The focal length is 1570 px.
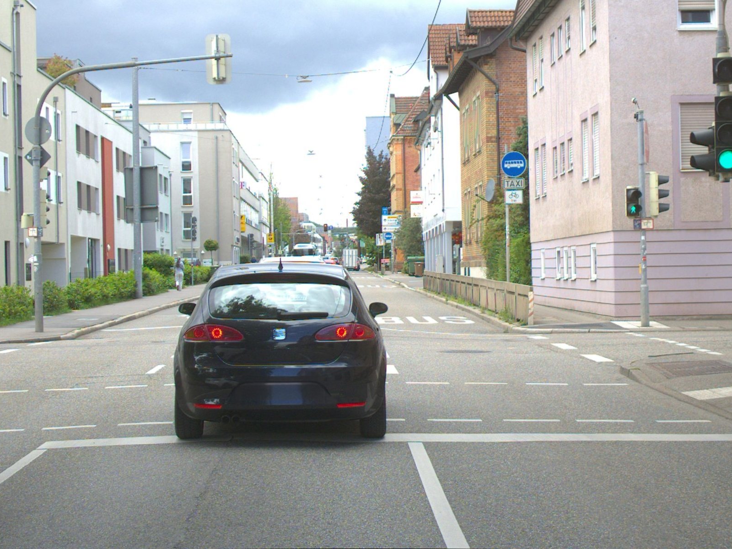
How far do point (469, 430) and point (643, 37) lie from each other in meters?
19.7

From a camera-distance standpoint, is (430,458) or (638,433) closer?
(430,458)

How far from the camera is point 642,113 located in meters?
31.7

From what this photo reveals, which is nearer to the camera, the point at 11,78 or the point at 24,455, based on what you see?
the point at 24,455

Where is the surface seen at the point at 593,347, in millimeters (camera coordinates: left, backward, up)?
(-3651, -25208, -1162)

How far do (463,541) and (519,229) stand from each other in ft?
141

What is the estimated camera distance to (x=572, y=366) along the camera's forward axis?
21.3 metres

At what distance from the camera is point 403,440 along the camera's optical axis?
1278 centimetres

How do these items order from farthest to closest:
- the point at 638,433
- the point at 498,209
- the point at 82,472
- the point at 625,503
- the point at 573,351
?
the point at 498,209, the point at 573,351, the point at 638,433, the point at 82,472, the point at 625,503

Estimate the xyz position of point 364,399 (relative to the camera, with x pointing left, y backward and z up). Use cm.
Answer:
(1, -1197, -95)

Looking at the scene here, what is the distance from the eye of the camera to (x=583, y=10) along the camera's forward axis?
36.7 meters

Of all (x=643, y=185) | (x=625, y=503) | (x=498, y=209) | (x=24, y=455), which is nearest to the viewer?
(x=625, y=503)

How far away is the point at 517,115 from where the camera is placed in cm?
5661

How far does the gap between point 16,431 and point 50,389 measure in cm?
439

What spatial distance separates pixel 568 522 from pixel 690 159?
2366cm

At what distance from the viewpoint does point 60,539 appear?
28.2 ft

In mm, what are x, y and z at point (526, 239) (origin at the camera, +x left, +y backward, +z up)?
(-5198, -50850, 1146)

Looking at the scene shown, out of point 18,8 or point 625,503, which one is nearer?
point 625,503

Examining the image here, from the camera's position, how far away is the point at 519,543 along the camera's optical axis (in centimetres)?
835

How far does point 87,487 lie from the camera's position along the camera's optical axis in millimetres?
10634

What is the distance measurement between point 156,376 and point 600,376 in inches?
220

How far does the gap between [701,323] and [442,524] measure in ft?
75.1

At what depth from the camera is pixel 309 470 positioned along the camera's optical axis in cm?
1142
